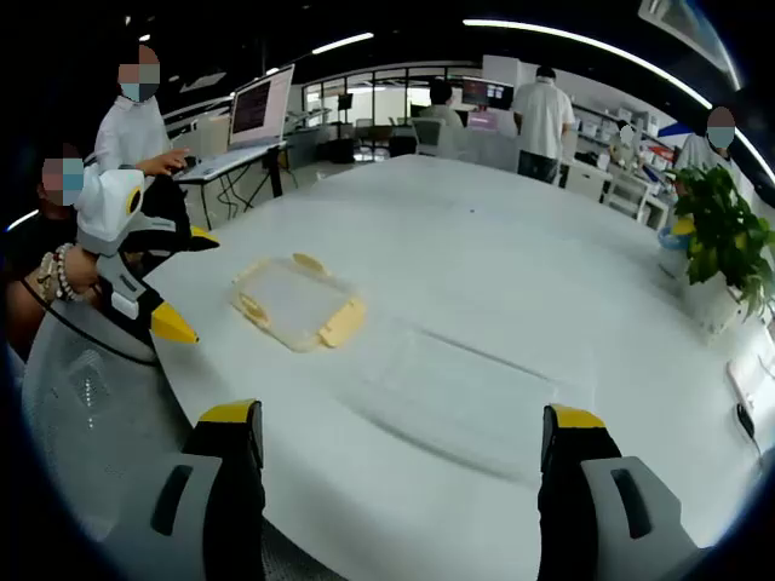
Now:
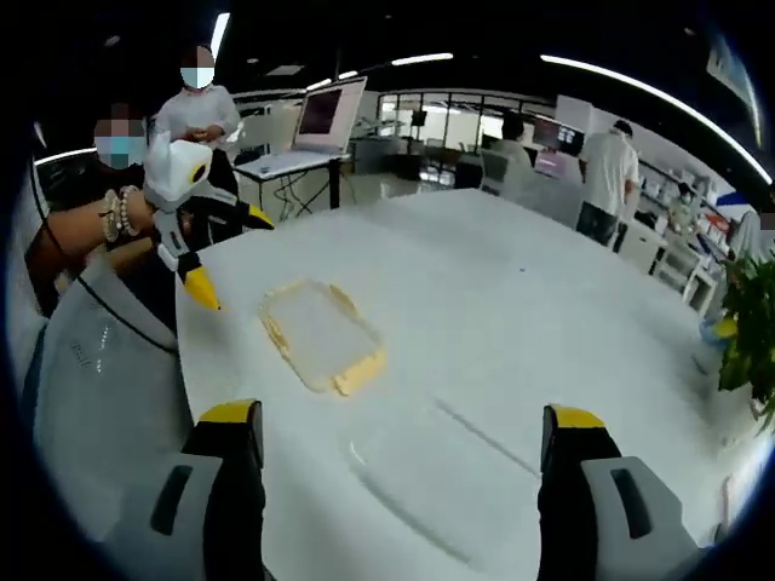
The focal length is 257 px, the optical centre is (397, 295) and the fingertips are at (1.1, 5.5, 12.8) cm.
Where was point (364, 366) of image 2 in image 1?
[345, 313]
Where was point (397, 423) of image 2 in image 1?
[390, 358]
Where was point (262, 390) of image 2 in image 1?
[248, 367]
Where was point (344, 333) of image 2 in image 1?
[316, 293]
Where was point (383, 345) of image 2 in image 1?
[357, 294]
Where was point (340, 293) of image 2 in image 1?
[305, 258]
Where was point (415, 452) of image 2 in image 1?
[416, 380]
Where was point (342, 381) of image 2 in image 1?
[327, 334]
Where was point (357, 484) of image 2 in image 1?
[366, 427]
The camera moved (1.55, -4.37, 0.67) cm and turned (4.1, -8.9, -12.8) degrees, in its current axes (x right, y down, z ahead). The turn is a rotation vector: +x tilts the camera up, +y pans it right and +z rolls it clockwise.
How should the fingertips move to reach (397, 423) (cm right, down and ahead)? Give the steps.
Same point in image 1: (390, 358)
Lens distortion: too large to triangulate
Depth by eye ≈ 22.2 cm
Right of the camera ≈ 0.0 cm
Down from the camera ≈ 12.1 cm
From the fingertips = (right, down, depth) − fingertips = (0.0, 12.1, 22.2) − (1.1, 5.5, 12.8) = (-1.1, 6.6, 9.4) cm
Would closing now pinch that exact spot? no
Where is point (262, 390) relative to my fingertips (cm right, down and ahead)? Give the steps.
Same point in image 1: (248, 367)
Lens distortion: too large to triangulate
Depth by eye ≈ 23.0 cm
Right of the camera ≈ -14.3 cm
Down from the camera ≈ 10.0 cm
From the fingertips = (right, down, depth) − fingertips = (-14.3, 10.0, 23.0) − (1.1, 5.5, 12.8) = (-15.4, 4.5, 10.2) cm
Would closing now pinch that exact spot? no
